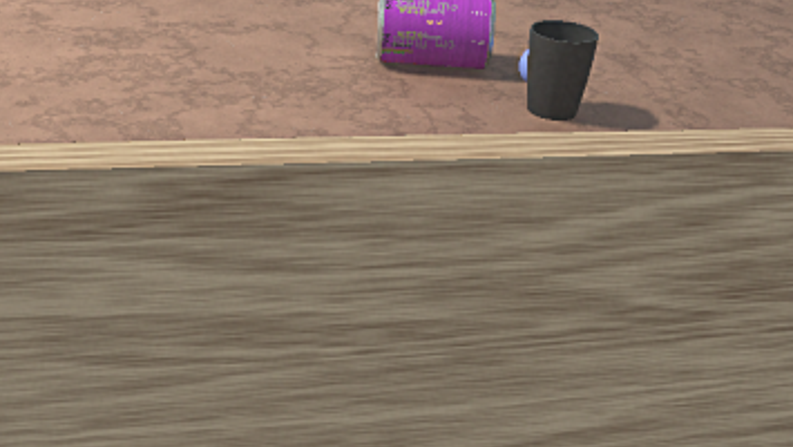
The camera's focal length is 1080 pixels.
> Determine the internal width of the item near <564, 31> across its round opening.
2.2 in
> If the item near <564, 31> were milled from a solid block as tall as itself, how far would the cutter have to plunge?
2.9 in
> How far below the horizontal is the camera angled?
29°
